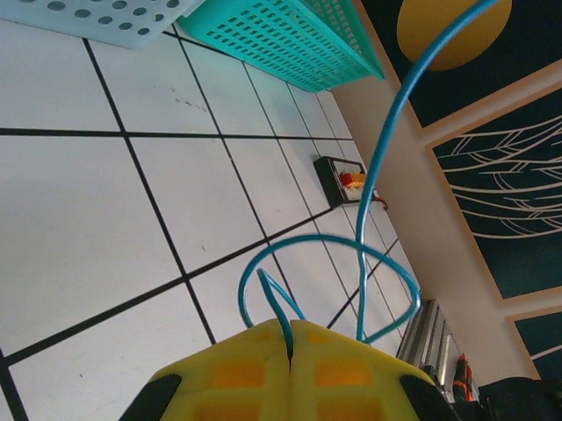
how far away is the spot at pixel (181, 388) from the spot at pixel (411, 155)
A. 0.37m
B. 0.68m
B
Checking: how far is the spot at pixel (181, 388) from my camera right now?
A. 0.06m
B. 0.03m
A
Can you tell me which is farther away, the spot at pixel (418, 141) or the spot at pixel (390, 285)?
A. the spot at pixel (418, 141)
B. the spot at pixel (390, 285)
A
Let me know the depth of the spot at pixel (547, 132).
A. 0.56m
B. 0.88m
A
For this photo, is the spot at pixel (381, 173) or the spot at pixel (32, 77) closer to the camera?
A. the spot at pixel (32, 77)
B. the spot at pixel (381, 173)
A
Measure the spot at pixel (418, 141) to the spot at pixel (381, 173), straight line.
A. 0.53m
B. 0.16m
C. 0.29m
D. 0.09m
D
